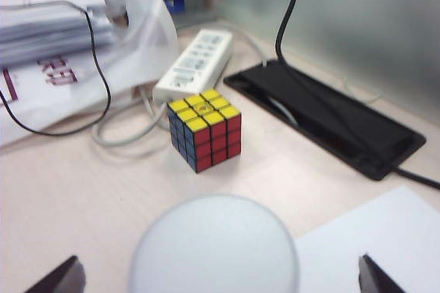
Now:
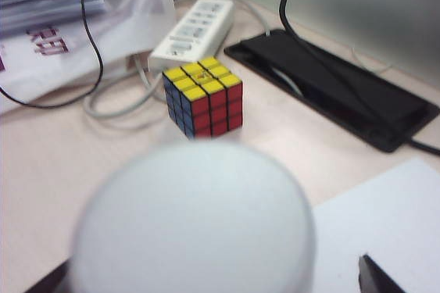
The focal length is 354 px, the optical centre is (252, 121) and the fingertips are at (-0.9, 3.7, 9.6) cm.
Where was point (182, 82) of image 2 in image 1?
[185, 113]
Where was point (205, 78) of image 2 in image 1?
[206, 110]
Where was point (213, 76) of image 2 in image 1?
[214, 108]
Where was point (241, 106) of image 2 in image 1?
[240, 136]
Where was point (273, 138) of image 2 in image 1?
[269, 165]
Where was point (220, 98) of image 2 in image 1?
[221, 128]
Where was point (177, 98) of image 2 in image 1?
[181, 129]
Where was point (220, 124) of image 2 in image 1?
[219, 152]
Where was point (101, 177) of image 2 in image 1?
[108, 203]
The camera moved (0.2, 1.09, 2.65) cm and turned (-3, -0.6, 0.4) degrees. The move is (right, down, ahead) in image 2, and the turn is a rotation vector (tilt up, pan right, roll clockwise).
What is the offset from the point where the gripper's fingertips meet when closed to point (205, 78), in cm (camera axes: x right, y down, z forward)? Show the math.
Same point in image 1: (206, 110)
Lens distortion: small
With the camera's turn undone = (206, 110) rotated by (3, 0.6, -0.4) degrees = (209, 92)
Parallax in y = 92 − 78 = 14 px
Pixels from centre = 92 − 121 = -29 px
Depth = (focal length × move down − pixels from centre × move ahead) ÷ parallax = (354 × 1.09 − (-29) × 2.65) ÷ 14 = (385.86 − (-76.85)) ÷ 14 = 462.71 ÷ 14 = 33.1 cm
Right of the camera = (x − centre x) × depth ÷ focal length = (205 − 252) × 33.1 ÷ 354 = -4.4 cm
Down from the camera = (y − centre y) × depth ÷ focal length = (78 − 121) × 33.1 ÷ 354 = -4.0 cm
Offset = (right, down, depth) − fingertips = (-4.4, -4.0, 33.1) − (-0.9, 3.7, 9.6) = (-3.5, -7.7, 23.5) cm
Between the fingers? no
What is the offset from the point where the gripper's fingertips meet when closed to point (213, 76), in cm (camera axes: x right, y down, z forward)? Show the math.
Same point in image 1: (214, 108)
Lens distortion: small
With the camera's turn undone = (214, 108) rotated by (3, 0.6, -0.4) degrees = (217, 90)
Parallax in y = 90 − 76 = 14 px
Pixels from centre = 90 − 121 = -31 px
Depth = (focal length × move down − pixels from centre × move ahead) ÷ parallax = (354 × 1.09 − (-31) × 2.65) ÷ 14 = (385.86 − (-82.15)) ÷ 14 = 468.01 ÷ 14 = 33.4 cm
Right of the camera = (x − centre x) × depth ÷ focal length = (213 − 252) × 33.4 ÷ 354 = -3.7 cm
Down from the camera = (y − centre y) × depth ÷ focal length = (76 − 121) × 33.4 ÷ 354 = -4.2 cm
Offset = (right, down, depth) − fingertips = (-3.7, -4.2, 33.4) − (-0.9, 3.7, 9.6) = (-2.8, -7.9, 23.8) cm
Between the fingers? no
